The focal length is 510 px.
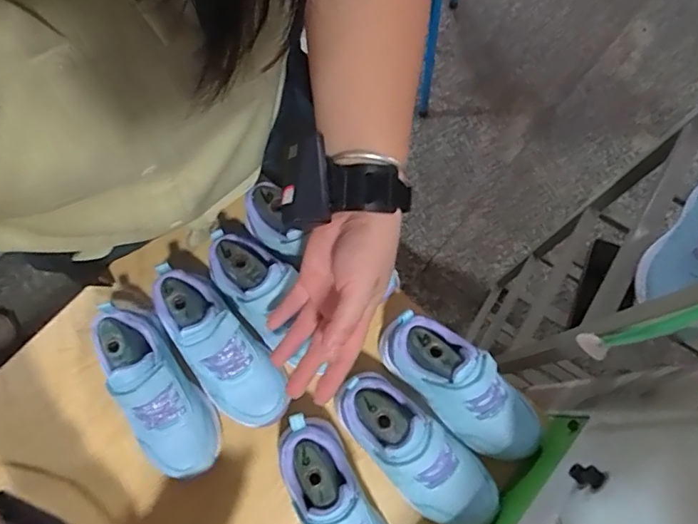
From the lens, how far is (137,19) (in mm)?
235

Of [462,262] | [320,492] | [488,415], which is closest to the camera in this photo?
[320,492]

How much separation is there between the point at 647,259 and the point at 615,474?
0.727 feet

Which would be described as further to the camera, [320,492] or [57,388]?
[57,388]

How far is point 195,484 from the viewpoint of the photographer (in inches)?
20.51

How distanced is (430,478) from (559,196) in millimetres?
1179

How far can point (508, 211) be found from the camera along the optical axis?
1452 millimetres

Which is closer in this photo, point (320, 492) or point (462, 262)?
point (320, 492)

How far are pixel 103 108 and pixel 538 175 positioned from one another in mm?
1411

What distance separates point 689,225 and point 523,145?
1113 mm

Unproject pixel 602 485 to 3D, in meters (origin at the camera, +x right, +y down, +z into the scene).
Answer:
(0.180, 0.159, 0.365)

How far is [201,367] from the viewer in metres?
0.502

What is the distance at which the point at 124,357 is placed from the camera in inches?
18.61

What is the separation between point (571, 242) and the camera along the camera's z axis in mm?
965

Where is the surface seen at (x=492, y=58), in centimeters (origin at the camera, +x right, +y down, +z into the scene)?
(45.8, -64.9, 163.3)

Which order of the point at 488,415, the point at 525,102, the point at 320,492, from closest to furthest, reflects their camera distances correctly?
the point at 320,492
the point at 488,415
the point at 525,102

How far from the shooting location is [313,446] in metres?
0.460

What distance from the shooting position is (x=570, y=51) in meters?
1.640

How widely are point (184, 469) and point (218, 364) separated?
102mm

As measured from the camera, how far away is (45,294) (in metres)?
1.361

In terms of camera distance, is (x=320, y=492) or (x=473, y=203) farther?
(x=473, y=203)

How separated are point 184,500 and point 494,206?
116.9 centimetres

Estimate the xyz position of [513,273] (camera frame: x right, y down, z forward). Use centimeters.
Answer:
(36.4, 2.5, 113.3)
